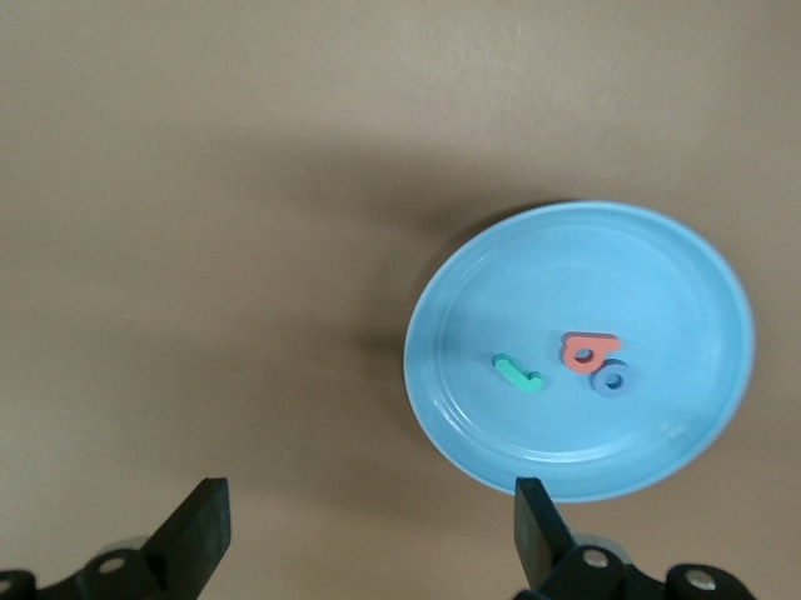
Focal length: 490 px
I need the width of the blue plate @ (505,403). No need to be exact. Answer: 19 cm, roughly.
